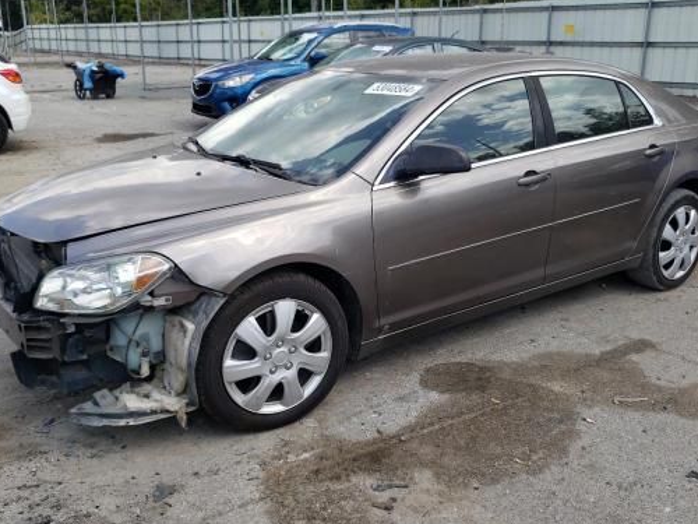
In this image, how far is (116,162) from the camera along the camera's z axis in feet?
13.6

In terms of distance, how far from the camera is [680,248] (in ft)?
16.3

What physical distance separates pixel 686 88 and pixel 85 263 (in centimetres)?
1675

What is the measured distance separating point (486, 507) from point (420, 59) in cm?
267

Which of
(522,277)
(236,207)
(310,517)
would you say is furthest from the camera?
(522,277)

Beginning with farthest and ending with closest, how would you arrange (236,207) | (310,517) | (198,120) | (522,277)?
1. (198,120)
2. (522,277)
3. (236,207)
4. (310,517)

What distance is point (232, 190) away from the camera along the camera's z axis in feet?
11.3

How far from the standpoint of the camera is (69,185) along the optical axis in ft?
12.2

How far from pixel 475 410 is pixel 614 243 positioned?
165cm

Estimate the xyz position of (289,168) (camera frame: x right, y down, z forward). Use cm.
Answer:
(-29, -46, 369)

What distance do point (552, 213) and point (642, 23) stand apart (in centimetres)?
1530

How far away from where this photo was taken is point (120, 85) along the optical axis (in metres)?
22.3

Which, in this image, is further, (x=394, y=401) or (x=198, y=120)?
(x=198, y=120)

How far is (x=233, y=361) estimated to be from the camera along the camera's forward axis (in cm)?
315

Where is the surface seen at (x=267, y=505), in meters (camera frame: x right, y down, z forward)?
(-0.31, 0.91, 2.86)

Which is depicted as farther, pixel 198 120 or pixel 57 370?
pixel 198 120

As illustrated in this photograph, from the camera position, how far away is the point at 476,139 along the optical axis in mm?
3878

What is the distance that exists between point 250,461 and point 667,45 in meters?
16.7

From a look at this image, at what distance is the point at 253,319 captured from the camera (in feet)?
10.4

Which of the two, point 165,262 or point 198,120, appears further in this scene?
point 198,120

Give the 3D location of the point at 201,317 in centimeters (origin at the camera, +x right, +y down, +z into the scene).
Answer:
(-59, 22, 305)

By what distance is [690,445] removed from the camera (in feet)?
10.6

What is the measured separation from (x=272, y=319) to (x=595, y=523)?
1.49 meters
